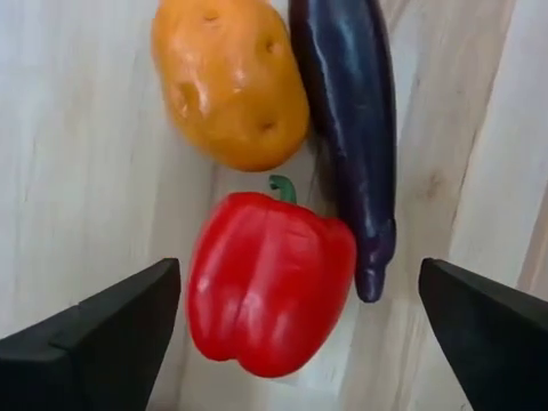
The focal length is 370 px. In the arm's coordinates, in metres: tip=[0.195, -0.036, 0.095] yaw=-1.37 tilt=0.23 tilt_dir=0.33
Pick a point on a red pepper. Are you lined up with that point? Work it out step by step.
Red pepper: pixel (267, 281)
Where the gripper would land: (297, 249)
Gap right in the picture ≈ -0.012 m
Gap up in the picture ≈ -0.012 m
Picture right, in the arm's axes = (cos(yaw), sin(yaw)) = (cos(-1.37), sin(-1.37)) = (0.199, -0.980)
Picture up, in the arm's axes = (-sin(yaw), cos(yaw)) = (0.980, 0.199)
Move = gap right × picture right + gap up × picture up = -0.012 × (0.199, -0.980) + (-0.012) × (0.980, 0.199) = (-0.014, 0.009) m
Goal = tip + move = (0.195, -0.036) + (-0.014, 0.009) = (0.181, -0.027) m
Distance to move = √((-0.014)² + 0.009²) = 0.017 m
Lined up (within 0.02 m)? 0.017 < 0.02, so yes
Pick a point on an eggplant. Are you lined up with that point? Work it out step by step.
Eggplant: pixel (347, 127)
Where the gripper would land: (297, 249)
Gap right in the picture ≈ 0.024 m
Gap up in the picture ≈ 0.049 m
Picture right, in the arm's axes = (cos(yaw), sin(yaw)) = (cos(-1.37), sin(-1.37)) = (0.199, -0.980)
Picture up, in the arm's axes = (-sin(yaw), cos(yaw)) = (0.980, 0.199)
Move = gap right × picture right + gap up × picture up = 0.024 × (0.199, -0.980) + 0.049 × (0.980, 0.199) = (0.053, -0.014) m
Goal = tip + move = (0.195, -0.036) + (0.053, -0.014) = (0.248, -0.050) m
Distance to move = √(0.053² + (-0.014)²) = 0.055 m
Lined up (within 0.02 m)? 0.055 ≥ 0.02, so no
